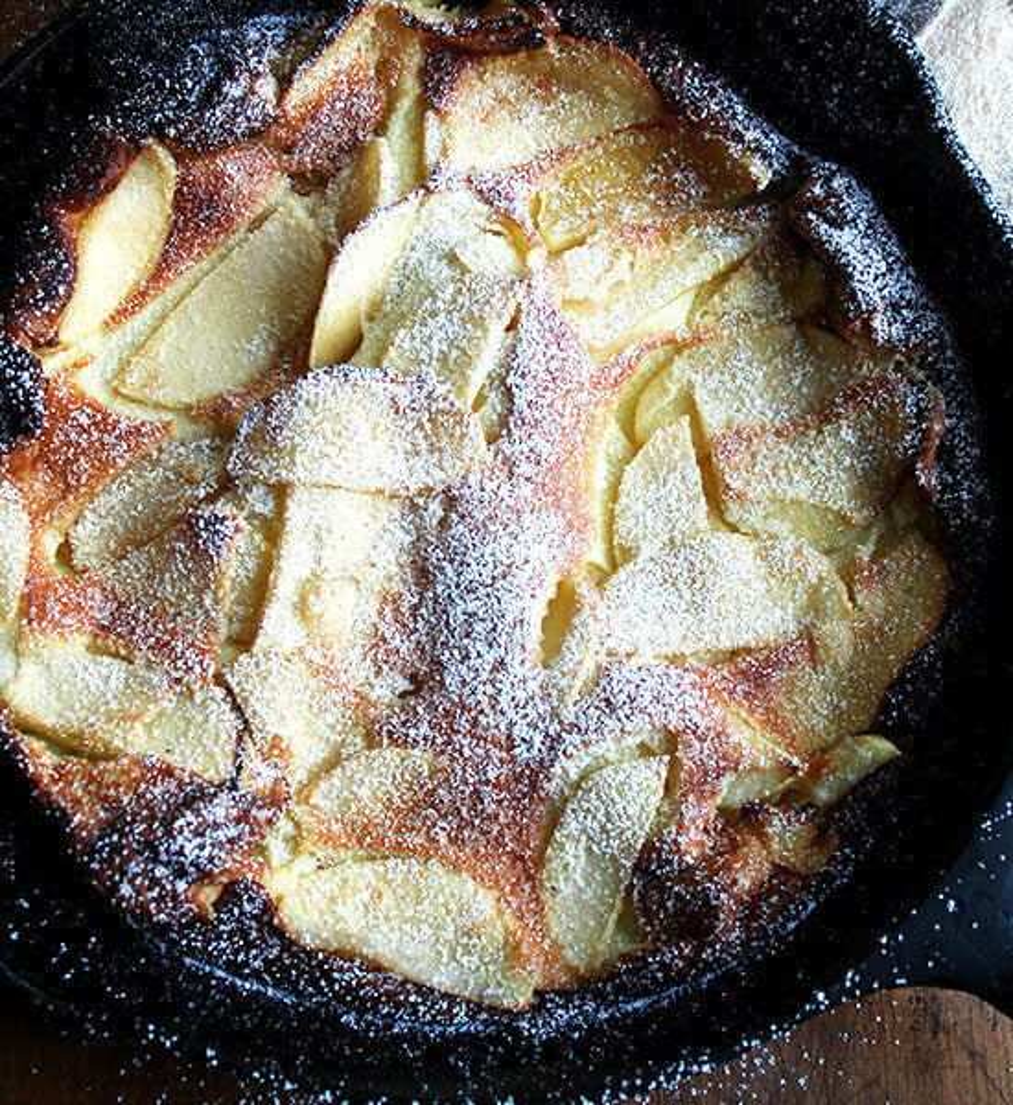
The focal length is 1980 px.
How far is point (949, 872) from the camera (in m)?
0.476
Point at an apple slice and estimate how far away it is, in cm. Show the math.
Pixel: (409, 925)
Endpoints: (271, 879), (531, 982)
Span in pixels = sqrt((531 - 271)**2 + (982 - 879)**2) = 280 px
True span ~ 6.6 cm
Depth = focal length * true span / span in pixels = 1980 * 6.6 / 280 = 46.7 cm
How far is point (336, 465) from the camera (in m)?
0.479
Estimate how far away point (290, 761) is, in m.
0.474
